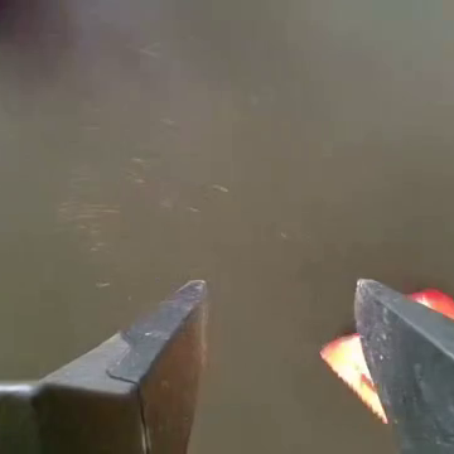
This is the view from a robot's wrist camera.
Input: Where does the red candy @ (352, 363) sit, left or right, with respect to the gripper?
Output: Right
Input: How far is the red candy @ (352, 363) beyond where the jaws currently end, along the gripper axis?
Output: About 9.6 centimetres
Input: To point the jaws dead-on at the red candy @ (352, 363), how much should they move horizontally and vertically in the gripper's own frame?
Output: 4.8 centimetres to the right, then 9.9 centimetres down
